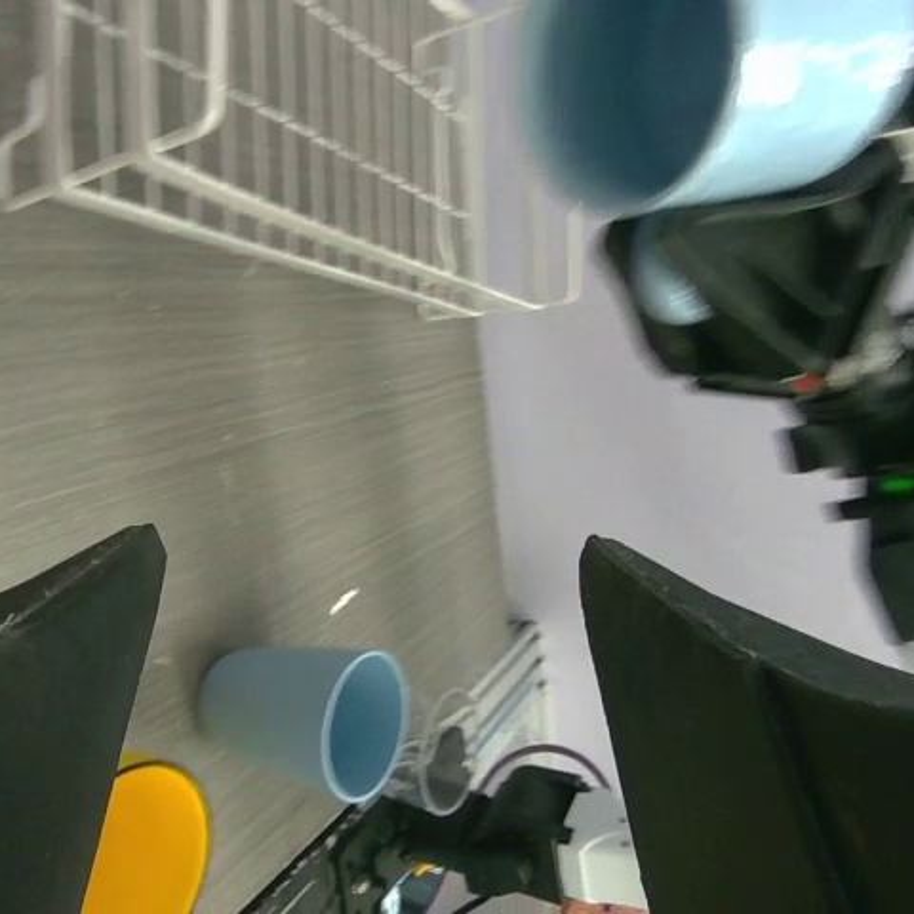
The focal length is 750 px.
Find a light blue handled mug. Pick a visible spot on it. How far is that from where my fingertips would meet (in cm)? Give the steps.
Where the fingertips would meet: at (370, 545), depth: about 14.9 cm
Light blue handled mug: at (657, 103), depth: about 27.3 cm
Ahead = object depth - fingertip depth = 27.3 - 14.9 = 12.4 cm
Right of the fingertips: about 10.4 cm
Down from the fingertips: about -14.9 cm
Distance = sqrt(ahead^2 + right^2 + down^2) = sqrt(12.4^2 + 10.4^2 + (-14.9)^2) = 22.0 cm
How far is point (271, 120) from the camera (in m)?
0.502
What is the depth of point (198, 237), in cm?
44.5
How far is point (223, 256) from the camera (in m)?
0.463
